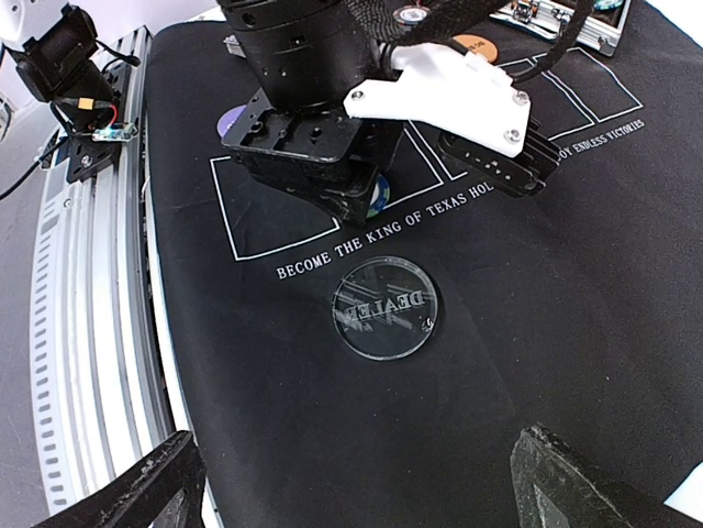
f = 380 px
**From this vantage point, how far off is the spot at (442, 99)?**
5.3 in.

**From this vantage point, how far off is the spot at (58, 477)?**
7.5 in.

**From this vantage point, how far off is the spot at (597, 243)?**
8.4 in.

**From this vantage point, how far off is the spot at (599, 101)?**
10.4 in.

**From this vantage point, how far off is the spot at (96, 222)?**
11.1 in.

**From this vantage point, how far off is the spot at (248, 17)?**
4.5 in.

